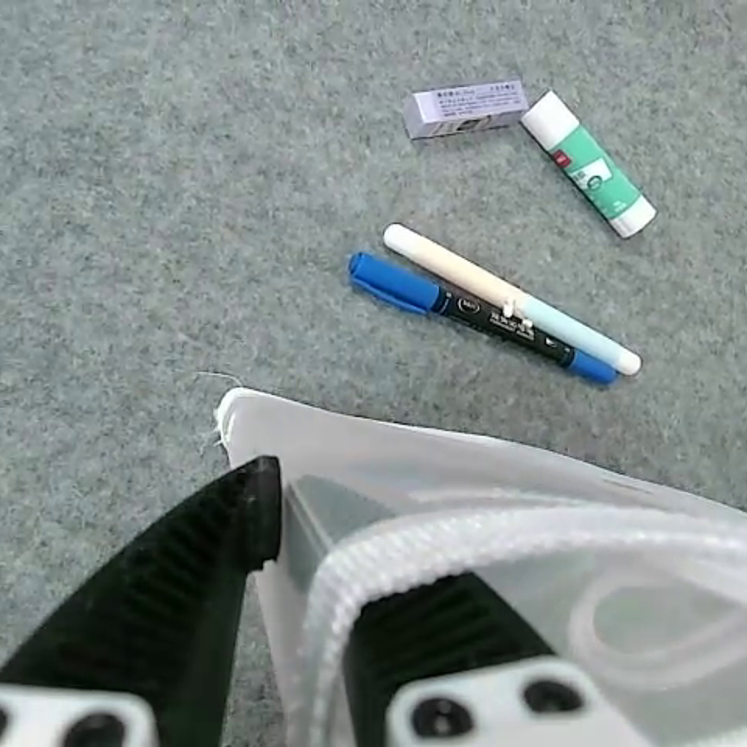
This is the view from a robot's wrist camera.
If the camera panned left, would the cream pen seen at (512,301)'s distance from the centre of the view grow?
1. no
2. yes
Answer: 2
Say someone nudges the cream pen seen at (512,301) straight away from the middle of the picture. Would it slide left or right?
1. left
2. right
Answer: 2
